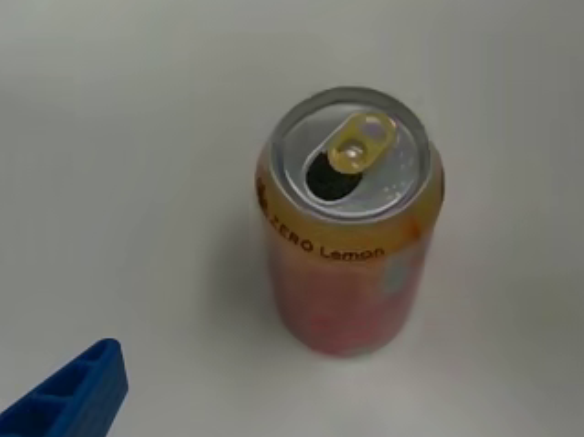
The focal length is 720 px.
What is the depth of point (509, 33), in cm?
45.1
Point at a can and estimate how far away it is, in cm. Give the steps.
Position in the image: (350, 209)
Edges: (266, 222), (434, 222)
Span in the image = 434 - 266 = 168 px
Actual span ~ 5.7 cm
Distance = focal length * actual span / span in the image = 720 * 5.7 / 168 = 24.4 cm
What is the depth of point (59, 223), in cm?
35.9
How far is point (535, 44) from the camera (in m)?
0.447
